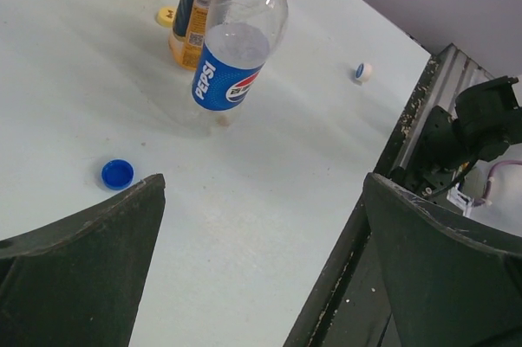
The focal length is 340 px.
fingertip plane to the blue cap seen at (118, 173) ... 117 millimetres.
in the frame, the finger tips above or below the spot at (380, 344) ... Above.
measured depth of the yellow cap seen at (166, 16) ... 465 millimetres.
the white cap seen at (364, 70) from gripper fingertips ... 431 millimetres.
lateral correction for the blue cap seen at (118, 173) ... Left.
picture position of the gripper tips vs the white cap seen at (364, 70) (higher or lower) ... Lower.
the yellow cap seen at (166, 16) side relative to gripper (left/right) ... Left.
